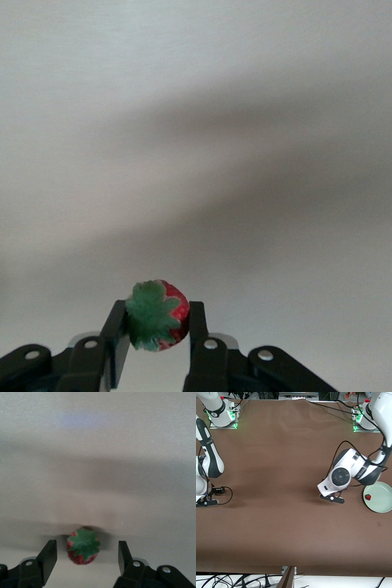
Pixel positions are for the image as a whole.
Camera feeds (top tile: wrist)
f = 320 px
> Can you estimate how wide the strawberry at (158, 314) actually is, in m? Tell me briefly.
The strawberry at (158, 314) is roughly 0.028 meters across.
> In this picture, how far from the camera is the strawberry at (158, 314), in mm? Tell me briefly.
From the viewpoint of this photo, the strawberry at (158, 314) is 140 millimeters away.
